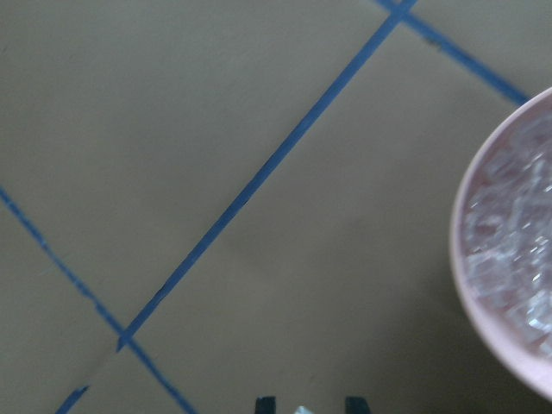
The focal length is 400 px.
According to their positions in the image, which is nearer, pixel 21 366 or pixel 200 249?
pixel 200 249

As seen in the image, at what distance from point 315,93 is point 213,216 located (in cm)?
14.7

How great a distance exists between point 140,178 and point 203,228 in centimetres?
8.5

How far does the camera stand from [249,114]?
369 mm

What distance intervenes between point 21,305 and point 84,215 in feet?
0.434

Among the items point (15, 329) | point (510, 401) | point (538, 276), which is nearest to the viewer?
point (538, 276)

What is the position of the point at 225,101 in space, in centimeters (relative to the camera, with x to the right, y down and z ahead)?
(-4.8, -9.8, 37.5)

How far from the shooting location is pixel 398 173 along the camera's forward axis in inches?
13.13

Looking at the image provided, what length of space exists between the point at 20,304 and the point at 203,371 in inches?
9.01

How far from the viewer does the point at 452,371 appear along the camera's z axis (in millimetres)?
322

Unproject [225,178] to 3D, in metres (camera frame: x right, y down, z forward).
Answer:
(-0.049, -0.026, 0.375)

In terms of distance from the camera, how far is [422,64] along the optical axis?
328mm

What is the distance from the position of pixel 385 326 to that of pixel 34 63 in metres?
0.454

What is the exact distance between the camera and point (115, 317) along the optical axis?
1.339ft

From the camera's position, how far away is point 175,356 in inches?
15.34

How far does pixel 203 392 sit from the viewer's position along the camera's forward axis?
0.382 metres

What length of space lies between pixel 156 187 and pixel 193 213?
4.8 cm

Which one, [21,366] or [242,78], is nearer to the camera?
[242,78]

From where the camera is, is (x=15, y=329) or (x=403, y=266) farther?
(x=15, y=329)

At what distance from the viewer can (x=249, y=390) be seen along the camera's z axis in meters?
0.369

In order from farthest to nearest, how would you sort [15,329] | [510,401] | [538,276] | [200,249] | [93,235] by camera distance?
[15,329] → [93,235] → [200,249] → [510,401] → [538,276]

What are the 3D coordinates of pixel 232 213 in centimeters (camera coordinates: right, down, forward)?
(-4.2, 0.7, 37.4)

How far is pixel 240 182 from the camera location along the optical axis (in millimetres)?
372
